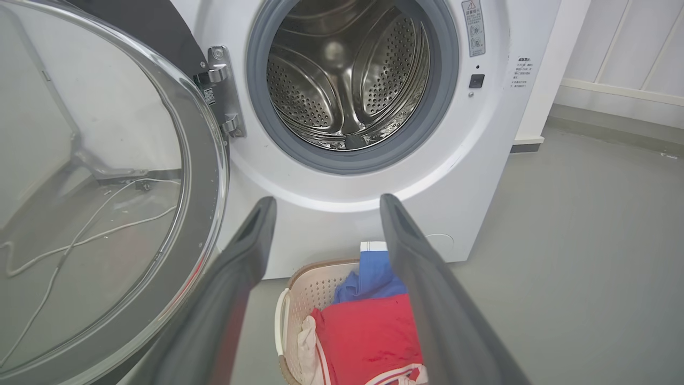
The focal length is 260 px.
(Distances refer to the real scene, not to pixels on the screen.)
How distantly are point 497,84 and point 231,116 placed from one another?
447 millimetres

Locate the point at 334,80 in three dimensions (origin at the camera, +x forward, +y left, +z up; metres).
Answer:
(0.782, 0.016, 0.312)

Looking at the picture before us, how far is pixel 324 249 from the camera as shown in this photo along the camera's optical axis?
24.06 inches

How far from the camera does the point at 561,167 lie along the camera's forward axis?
111.4cm

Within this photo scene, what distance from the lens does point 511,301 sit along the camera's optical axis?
24.57 inches

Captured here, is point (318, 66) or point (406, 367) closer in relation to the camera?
point (406, 367)

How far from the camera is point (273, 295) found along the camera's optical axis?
2.132ft

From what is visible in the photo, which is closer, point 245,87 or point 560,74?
point 245,87

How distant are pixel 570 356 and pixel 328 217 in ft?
1.895

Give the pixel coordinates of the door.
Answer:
(102,187)

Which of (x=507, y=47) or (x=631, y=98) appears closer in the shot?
(x=507, y=47)

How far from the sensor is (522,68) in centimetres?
41.5

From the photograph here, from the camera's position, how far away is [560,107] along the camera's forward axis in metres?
1.581

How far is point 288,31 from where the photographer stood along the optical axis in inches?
27.19

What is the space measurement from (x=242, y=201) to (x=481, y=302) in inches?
23.34

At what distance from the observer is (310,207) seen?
0.539 m

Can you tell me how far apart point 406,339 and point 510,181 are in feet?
2.832

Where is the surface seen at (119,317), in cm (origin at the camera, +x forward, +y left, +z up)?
(26.7, 23.1, -13.9)
